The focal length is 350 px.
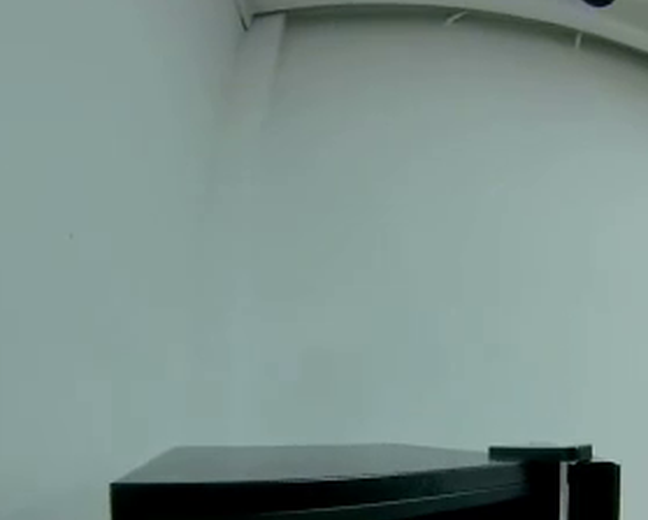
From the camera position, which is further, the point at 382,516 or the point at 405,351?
the point at 405,351

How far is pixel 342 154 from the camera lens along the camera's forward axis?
4.174 feet

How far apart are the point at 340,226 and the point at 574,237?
79.3cm

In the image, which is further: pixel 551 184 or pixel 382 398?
pixel 551 184

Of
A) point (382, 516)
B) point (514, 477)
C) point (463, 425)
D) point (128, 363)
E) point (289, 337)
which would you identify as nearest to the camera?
point (382, 516)

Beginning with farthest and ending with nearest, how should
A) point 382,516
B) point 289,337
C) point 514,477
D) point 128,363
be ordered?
point 289,337, point 128,363, point 514,477, point 382,516

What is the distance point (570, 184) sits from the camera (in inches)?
44.63

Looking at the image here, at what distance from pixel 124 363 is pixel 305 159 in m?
0.88

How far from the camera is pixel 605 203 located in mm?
1092

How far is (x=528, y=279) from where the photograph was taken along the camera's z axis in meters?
1.01

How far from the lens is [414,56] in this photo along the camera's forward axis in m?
1.45

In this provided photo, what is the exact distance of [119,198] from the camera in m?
0.78

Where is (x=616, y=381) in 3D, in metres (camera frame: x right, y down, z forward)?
(0.932, 0.326, 0.840)

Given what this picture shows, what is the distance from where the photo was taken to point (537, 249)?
104.9 centimetres

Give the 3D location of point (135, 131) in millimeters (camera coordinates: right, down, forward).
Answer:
(-451, -331, 850)

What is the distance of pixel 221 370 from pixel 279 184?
64.7cm

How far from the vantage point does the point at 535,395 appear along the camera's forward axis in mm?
867

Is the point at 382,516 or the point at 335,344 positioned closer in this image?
the point at 382,516

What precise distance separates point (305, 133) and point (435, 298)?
76.1cm

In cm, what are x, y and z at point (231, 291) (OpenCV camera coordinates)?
(-28.4, 8.8, 108.2)

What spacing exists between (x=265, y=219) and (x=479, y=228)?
693 mm

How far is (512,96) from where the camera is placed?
4.319ft

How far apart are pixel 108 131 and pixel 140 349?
19.35 inches
